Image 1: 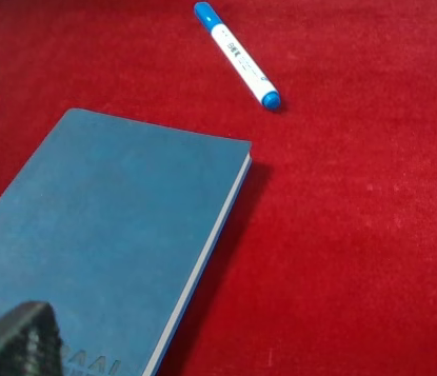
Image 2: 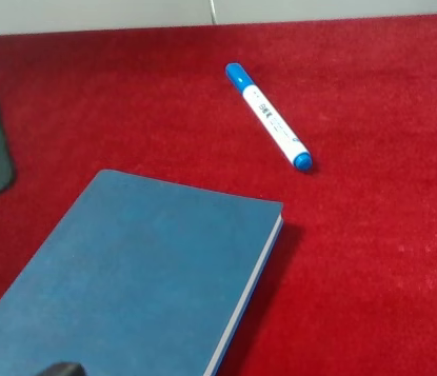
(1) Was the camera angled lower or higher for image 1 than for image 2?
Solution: lower
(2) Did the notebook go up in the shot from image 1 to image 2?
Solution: no
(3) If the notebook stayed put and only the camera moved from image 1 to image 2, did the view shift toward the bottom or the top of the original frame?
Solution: the top
